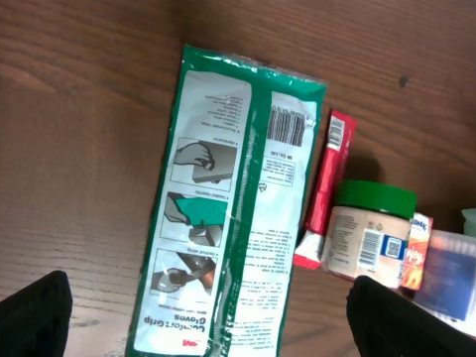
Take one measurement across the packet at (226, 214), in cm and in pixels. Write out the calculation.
True size ≈ 13.0 cm
Edges: (156, 200), (297, 228)
Size in pixels = sqrt((297 - 156)^2 + (228 - 200)^2) = 144 px
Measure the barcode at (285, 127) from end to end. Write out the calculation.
True size ≈ 3.0 cm
Edges: (282, 142), (290, 110)
Size in pixels = sqrt((290 - 282)^2 + (142 - 110)^2) = 33 px
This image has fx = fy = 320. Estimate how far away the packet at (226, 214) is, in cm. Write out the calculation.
Depth = focal length * true size / size in pixels = 320 * 13.0 / 144 = 28.9 cm
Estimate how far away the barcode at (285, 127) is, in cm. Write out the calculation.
Depth = focal length * true size / size in pixels = 320 * 3.0 / 33 = 29.1 cm
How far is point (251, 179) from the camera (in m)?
0.281
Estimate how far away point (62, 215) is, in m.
0.259
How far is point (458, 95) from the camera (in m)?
0.365
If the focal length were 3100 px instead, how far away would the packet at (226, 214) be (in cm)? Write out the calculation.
Depth = focal length * true size / size in pixels = 3100 * 13.0 / 144 = 279.9 cm
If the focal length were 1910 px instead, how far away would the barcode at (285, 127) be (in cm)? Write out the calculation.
Depth = focal length * true size / size in pixels = 1910 * 3.0 / 33 = 173.6 cm
